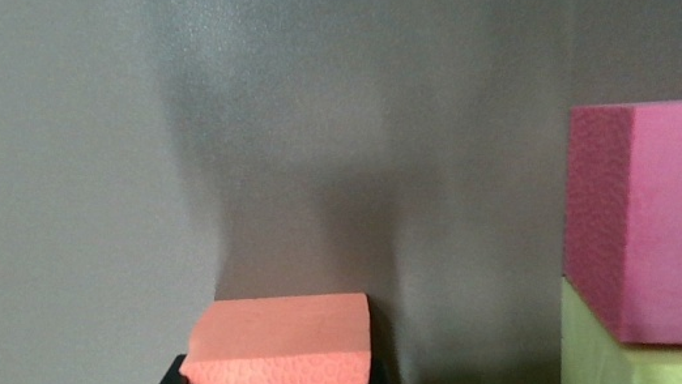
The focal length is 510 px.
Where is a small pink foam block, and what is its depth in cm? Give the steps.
Position in the image: (644, 192)
Opposite edges: (644, 103), (644, 342)
Size in pixels = 342 - 103 = 239 px
Real size ≈ 6.0 cm
Distance = focal length · real size / size in pixels = 510 · 6.0 / 239 = 12.8 cm
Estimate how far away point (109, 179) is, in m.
0.191
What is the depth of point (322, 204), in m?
0.186
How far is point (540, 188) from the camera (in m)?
0.179
